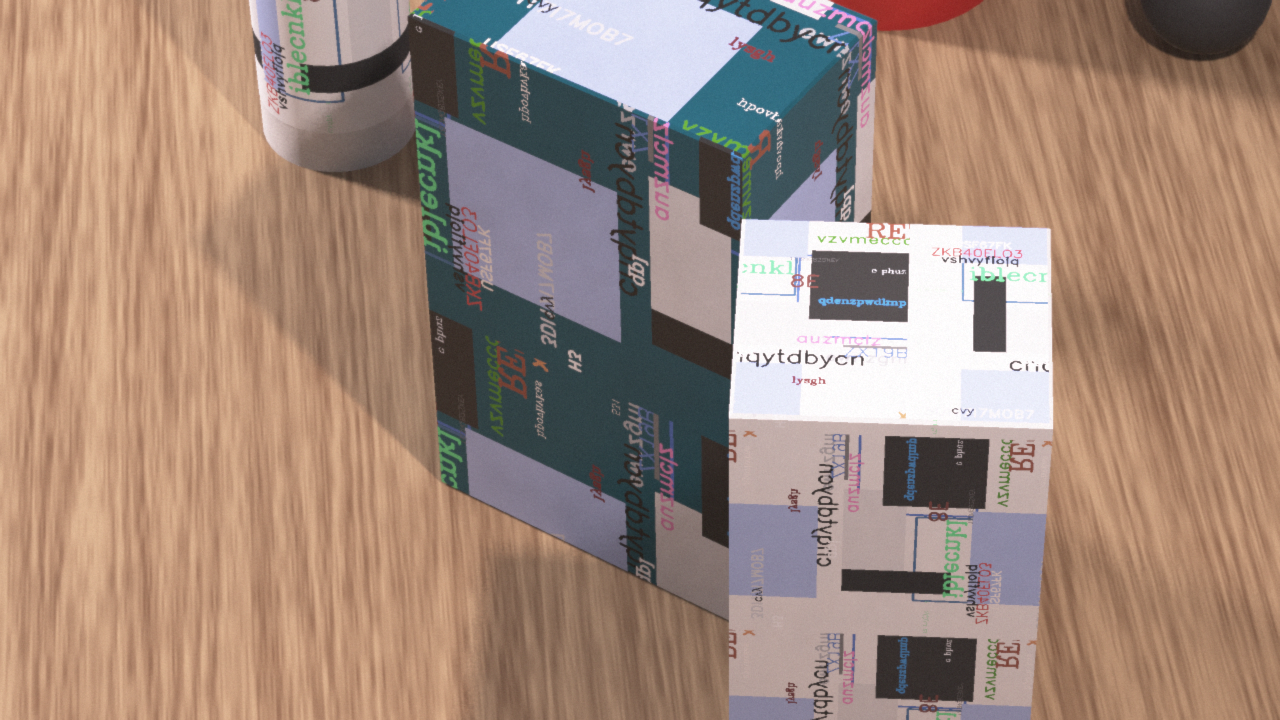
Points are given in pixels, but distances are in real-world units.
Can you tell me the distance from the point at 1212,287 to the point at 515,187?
24.3 centimetres

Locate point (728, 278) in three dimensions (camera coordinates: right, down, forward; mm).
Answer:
(21, -20, 963)

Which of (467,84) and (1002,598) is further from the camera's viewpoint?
(467,84)

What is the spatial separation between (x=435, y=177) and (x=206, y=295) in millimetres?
156

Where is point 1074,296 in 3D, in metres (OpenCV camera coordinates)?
(0.122, -0.018, 1.135)

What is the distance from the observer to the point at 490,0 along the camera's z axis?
975 millimetres

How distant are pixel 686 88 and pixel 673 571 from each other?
0.155 meters

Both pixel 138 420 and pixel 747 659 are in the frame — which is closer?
pixel 747 659

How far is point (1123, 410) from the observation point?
43.40 inches

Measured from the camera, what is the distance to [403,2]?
1154 mm

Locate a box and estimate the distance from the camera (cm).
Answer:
(618, 245), 98.0 cm

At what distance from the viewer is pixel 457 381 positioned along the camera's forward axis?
1.054 m

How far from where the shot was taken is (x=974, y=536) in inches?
33.55

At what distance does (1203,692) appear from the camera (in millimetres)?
1029

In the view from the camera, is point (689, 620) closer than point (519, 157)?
No

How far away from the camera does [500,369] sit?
103.9 cm

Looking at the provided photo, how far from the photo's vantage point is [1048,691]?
1.030 metres

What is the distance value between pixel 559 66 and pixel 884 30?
0.919ft
